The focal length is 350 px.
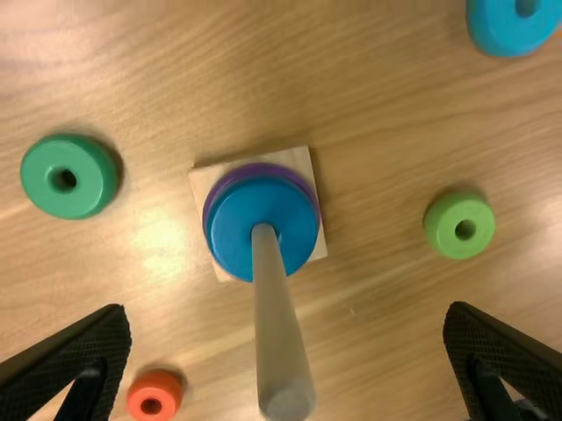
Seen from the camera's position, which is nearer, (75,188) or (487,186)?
(75,188)

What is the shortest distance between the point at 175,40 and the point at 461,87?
206 millimetres

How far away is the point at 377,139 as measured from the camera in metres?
0.256

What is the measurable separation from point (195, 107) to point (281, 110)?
2.35 inches

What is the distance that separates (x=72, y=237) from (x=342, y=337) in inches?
9.10

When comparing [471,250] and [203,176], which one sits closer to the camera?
[203,176]

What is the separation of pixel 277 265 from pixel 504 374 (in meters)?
0.096

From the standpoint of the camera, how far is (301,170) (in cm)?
23.6

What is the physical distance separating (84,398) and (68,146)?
0.639ft

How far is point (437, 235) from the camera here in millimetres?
262

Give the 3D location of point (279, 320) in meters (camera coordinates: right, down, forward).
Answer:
(-0.001, 0.034, 0.105)

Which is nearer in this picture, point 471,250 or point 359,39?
point 359,39

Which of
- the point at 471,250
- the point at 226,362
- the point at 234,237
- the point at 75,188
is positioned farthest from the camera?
the point at 226,362

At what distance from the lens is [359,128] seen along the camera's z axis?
0.829ft

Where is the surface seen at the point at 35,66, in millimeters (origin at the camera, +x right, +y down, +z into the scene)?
(-160, -92, 219)

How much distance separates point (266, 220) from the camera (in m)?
0.200

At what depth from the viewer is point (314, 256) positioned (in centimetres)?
24.8

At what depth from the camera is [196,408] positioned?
0.988 feet

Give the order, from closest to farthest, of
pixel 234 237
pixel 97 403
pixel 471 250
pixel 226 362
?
pixel 97 403
pixel 234 237
pixel 471 250
pixel 226 362

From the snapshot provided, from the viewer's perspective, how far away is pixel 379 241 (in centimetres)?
27.9

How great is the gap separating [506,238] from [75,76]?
1.155ft

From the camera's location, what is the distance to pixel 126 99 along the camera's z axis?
230 millimetres

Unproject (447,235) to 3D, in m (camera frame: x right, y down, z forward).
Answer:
(0.125, 0.020, 0.262)
